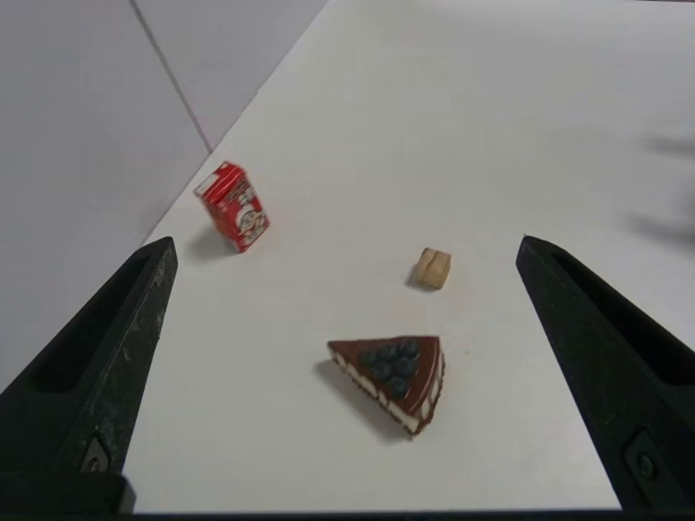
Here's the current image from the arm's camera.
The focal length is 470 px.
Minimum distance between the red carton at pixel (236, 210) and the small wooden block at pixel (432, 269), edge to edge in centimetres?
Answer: 16.8
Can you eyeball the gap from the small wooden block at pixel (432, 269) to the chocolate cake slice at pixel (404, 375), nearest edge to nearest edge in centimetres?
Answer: 6.8
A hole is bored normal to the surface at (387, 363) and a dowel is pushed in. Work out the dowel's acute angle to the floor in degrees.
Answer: 87
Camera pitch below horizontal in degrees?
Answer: 56
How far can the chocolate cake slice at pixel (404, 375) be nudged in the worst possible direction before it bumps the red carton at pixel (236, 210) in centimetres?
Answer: 16.1
